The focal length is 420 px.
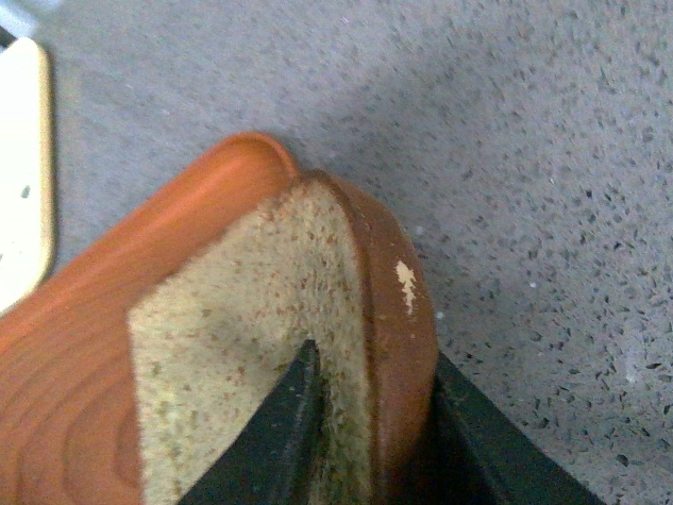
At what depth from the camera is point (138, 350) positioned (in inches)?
7.23

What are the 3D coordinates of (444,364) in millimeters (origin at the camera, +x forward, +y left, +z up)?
(86, -22, -23)

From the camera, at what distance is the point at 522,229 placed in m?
0.13

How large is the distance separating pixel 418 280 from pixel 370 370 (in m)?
0.02

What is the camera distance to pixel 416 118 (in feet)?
0.53

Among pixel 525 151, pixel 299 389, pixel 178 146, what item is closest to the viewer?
pixel 299 389

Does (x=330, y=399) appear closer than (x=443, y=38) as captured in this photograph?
Yes

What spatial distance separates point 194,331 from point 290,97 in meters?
0.11

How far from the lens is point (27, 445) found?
0.23m

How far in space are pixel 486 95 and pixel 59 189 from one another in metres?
0.28

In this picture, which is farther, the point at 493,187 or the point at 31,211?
the point at 31,211

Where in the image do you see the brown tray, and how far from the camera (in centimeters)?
[48, 423], 22.8 centimeters

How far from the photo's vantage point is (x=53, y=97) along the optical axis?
0.32m

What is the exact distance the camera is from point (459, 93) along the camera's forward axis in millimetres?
154

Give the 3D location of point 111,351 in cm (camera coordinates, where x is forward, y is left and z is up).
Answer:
(21.4, 11.5, -5.1)

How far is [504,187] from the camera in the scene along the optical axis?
13.8 cm

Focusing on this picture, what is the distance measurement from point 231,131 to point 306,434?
0.562 ft

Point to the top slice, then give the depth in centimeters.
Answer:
(240, 349), 13.0 centimeters

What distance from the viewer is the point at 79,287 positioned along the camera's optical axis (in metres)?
0.24
